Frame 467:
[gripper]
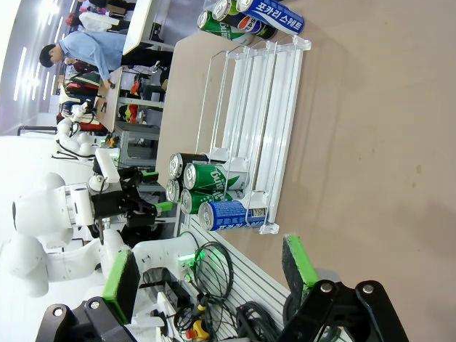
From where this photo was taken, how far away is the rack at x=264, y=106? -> about 545 millimeters
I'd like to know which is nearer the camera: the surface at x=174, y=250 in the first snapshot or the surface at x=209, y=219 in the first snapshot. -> the surface at x=209, y=219 in the first snapshot
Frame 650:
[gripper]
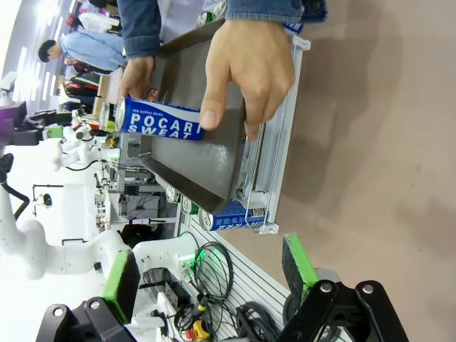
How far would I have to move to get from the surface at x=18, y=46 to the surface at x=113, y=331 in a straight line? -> about 5729 millimeters
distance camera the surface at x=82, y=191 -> about 2408 millimeters
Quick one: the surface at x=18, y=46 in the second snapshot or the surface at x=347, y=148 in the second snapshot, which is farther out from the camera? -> the surface at x=18, y=46 in the second snapshot
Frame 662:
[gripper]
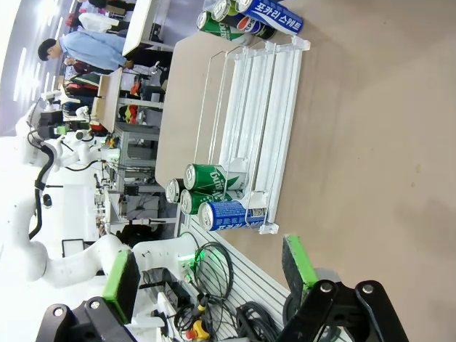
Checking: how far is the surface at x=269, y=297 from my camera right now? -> about 718 millimeters
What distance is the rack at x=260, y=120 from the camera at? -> about 554 millimeters
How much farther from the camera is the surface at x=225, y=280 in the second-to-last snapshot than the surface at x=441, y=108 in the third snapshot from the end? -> 637 millimeters
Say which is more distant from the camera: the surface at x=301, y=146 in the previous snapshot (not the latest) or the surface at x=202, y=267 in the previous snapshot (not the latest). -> the surface at x=202, y=267 in the previous snapshot (not the latest)
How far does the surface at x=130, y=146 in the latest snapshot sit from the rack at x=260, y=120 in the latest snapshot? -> about 2682 millimeters
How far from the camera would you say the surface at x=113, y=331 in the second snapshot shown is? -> about 80 millimeters
